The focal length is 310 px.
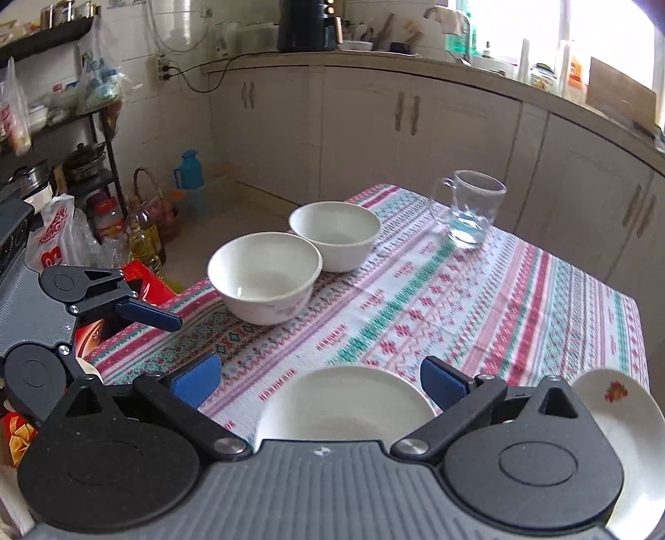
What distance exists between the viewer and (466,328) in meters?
0.303

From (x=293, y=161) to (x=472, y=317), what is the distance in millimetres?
1240

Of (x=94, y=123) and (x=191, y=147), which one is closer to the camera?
(x=94, y=123)

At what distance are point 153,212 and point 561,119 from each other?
1.605 meters

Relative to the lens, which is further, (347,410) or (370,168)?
(370,168)

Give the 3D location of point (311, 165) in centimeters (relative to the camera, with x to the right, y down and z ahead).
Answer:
(-4.6, -53.1, 129.7)

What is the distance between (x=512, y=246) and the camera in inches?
16.87

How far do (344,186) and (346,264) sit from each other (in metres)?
0.982

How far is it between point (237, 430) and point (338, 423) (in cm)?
7.8

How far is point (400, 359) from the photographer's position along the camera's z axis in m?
0.274

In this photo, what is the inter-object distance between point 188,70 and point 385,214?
60.81 inches

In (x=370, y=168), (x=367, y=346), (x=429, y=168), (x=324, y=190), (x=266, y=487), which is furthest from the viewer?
(x=324, y=190)

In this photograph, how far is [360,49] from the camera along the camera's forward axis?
1.059m

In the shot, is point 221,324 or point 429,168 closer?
point 221,324

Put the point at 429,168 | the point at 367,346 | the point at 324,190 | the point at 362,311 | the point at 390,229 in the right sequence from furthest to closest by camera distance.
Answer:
the point at 324,190 → the point at 429,168 → the point at 390,229 → the point at 362,311 → the point at 367,346

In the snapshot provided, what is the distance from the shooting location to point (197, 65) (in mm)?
1269

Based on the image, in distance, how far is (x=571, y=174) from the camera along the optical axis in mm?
645

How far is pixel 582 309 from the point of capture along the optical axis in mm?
324

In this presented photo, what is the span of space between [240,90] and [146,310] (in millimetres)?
1502

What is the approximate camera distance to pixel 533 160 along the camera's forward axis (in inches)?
28.10

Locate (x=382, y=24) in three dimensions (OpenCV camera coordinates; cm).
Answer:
(28.8, -126.3, 108.1)

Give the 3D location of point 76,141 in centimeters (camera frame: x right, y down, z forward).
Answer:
(-117.8, -69.5, 101.2)

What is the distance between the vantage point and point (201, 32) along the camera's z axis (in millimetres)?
1174
